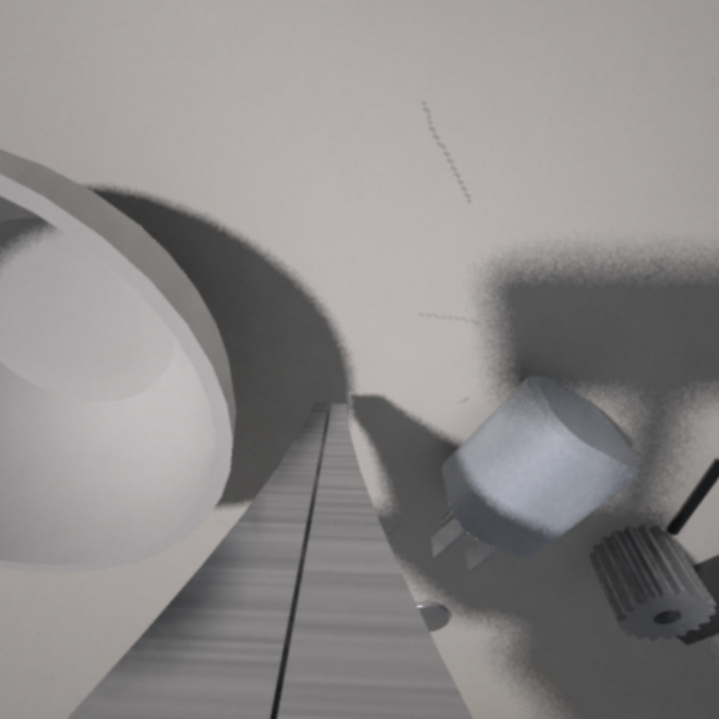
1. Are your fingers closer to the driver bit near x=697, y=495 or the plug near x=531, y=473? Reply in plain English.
closer: the plug
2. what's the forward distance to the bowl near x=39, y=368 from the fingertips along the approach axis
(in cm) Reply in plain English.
About 0.9 cm, forward only.
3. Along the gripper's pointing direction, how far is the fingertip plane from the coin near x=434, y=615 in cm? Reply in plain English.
1.5 cm forward.
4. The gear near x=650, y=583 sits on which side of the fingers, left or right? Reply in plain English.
right
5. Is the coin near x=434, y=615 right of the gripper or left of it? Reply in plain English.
Right.
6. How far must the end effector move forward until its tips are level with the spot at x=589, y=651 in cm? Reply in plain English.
1.9 cm ahead.
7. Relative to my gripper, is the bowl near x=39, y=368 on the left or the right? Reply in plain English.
The answer is left.
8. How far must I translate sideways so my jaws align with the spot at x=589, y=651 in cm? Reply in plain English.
10.8 cm right or so.
